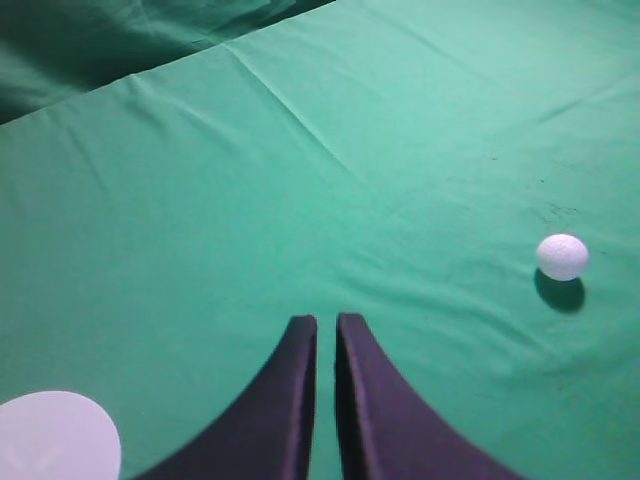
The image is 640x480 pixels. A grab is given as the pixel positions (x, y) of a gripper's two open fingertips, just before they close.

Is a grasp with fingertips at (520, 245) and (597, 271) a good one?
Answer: Yes

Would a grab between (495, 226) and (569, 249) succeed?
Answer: No

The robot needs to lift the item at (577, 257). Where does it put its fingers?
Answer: [[508, 258], [609, 269]]

